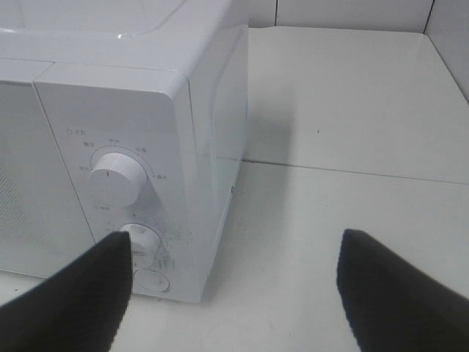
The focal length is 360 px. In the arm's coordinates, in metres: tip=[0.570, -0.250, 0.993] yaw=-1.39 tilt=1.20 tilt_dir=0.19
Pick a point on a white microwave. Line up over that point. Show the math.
White microwave: pixel (124, 92)
Going straight down, the gripper lands: below the picture
Offset right in the picture ~ -0.067 m
Offset up in the picture ~ 0.133 m
Picture right, in the arm's axes = (cos(yaw), sin(yaw)) = (cos(-1.39), sin(-1.39)) = (0.180, -0.984)
Picture up, in the arm's axes = (-sin(yaw), cos(yaw)) = (0.984, 0.180)
Move = offset right * picture right + offset up * picture up = -0.067 * (0.180, -0.984) + 0.133 * (0.984, 0.180) = (0.119, 0.090) m
Target = tip + move = (0.570, -0.250) + (0.119, 0.090) = (0.689, -0.160) m
Length of the move = sqrt(0.119**2 + 0.090**2) = 0.149 m
Lined up already (within 0.02 m)? 0.149 >= 0.02, so no
